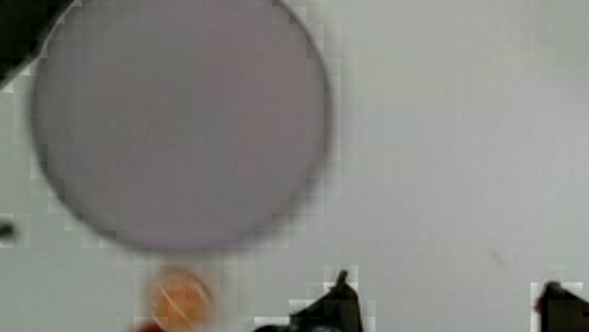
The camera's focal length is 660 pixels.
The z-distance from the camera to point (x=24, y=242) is 556 millimetres.
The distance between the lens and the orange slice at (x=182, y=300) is 553 millimetres.
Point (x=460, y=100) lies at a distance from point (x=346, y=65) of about 102 millimetres.
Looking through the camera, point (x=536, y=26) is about 568 millimetres away.
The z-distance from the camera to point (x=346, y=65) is 562 millimetres.
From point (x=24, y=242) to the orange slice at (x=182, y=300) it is 137 millimetres.
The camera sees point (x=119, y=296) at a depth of 553 millimetres.
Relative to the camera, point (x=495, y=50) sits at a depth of 566 millimetres.
